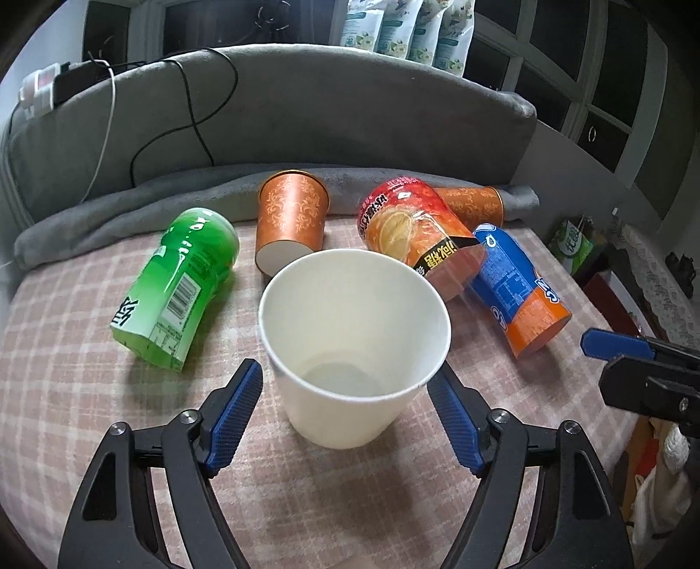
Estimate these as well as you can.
[INFO] orange patterned cup in view: yes
[INFO] viewer distance to the white paper cup: 15.3cm
[INFO] red cup position in the image: (x=416, y=232)
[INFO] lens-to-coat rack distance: not in view
